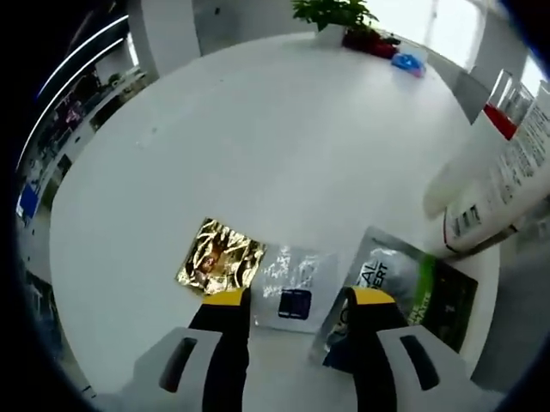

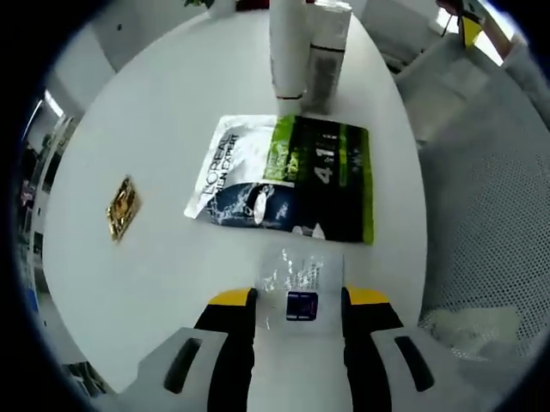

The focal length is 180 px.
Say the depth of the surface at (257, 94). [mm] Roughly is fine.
187 millimeters.
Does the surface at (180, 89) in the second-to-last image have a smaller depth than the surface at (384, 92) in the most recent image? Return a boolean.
False
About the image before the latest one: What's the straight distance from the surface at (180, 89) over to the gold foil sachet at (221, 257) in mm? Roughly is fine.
484 millimeters.
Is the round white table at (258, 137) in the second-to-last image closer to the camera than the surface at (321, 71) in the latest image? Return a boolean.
False
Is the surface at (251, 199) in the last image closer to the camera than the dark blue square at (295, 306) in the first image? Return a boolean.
False
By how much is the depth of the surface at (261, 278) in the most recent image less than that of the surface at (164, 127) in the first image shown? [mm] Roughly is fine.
109 millimeters.
